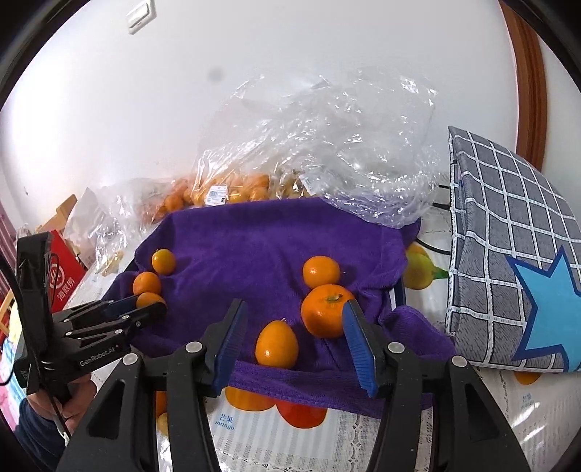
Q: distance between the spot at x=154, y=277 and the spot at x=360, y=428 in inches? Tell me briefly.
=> roughly 10.4in
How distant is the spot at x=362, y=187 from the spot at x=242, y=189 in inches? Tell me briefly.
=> Looks like 7.6in.
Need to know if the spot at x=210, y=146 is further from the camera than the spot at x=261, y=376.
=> yes
